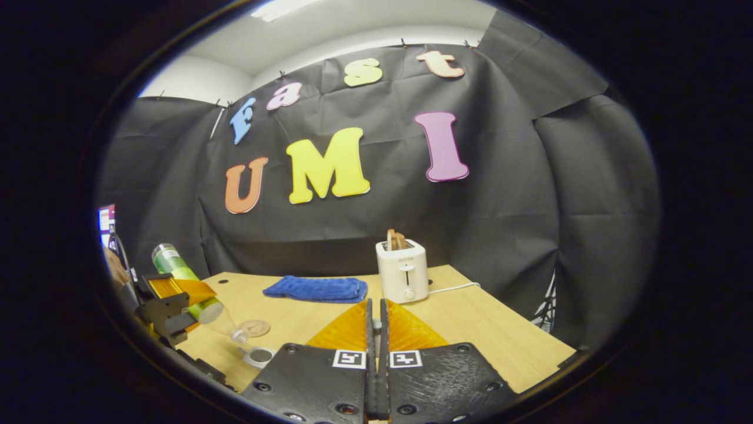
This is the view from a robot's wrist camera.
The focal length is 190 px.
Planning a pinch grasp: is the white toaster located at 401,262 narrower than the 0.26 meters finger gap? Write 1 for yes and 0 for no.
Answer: 1
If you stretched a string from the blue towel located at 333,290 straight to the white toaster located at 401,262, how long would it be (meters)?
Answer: 0.256 meters
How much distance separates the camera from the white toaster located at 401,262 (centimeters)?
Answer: 43.4 centimeters
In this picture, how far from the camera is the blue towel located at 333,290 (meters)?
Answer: 0.532 meters
